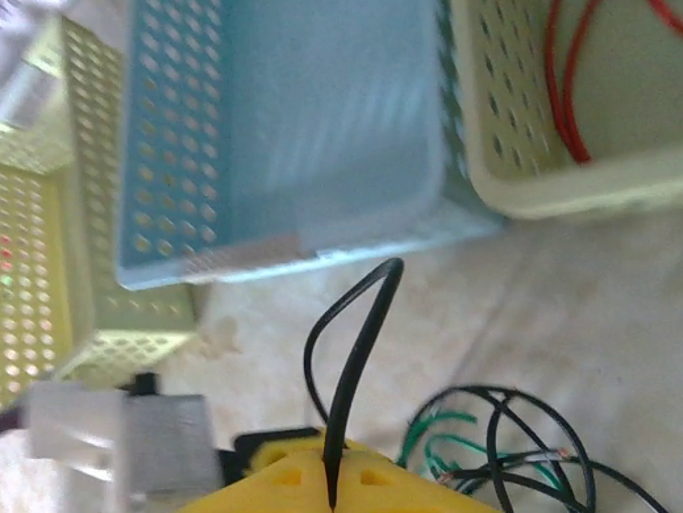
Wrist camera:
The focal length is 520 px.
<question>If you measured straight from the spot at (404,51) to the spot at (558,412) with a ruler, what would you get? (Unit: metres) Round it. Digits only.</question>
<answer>0.20</answer>
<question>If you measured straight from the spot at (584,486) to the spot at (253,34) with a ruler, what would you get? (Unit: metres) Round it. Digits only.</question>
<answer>0.34</answer>
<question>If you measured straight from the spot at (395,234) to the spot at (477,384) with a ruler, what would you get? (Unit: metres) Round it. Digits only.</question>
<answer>0.09</answer>
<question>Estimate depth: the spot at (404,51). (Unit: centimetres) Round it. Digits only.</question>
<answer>29</answer>
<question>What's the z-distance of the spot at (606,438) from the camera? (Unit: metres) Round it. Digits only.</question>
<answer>0.20</answer>
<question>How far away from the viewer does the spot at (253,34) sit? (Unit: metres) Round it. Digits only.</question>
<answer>0.38</answer>
